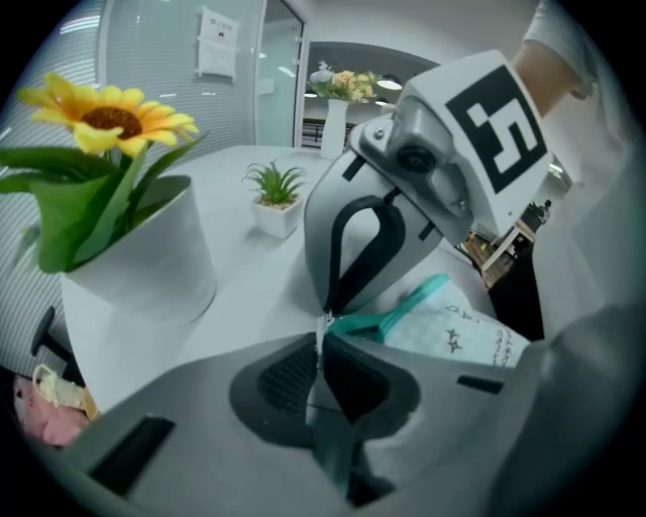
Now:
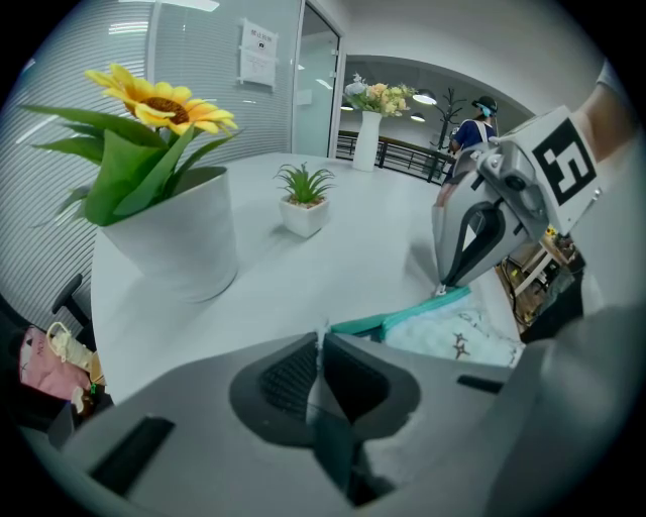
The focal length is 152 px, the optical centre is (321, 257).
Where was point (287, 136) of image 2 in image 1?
[249, 128]
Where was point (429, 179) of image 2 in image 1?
hidden
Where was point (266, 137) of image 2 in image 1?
[228, 130]
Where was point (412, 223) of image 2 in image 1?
hidden
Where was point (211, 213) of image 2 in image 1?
[181, 232]
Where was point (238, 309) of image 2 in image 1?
[226, 325]
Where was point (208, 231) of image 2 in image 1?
[180, 252]
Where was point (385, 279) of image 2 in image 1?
hidden
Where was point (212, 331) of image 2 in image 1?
[204, 353]
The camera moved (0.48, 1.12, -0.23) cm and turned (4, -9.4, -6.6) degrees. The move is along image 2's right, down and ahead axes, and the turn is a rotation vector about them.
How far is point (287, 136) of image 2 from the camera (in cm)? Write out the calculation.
In image 1: (249, 128)
Lens distortion: too large to triangulate
Depth ~ 113.2 cm
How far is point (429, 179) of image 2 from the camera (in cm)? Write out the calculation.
In image 1: hidden, so can't triangulate
Depth ~ 156.0 cm
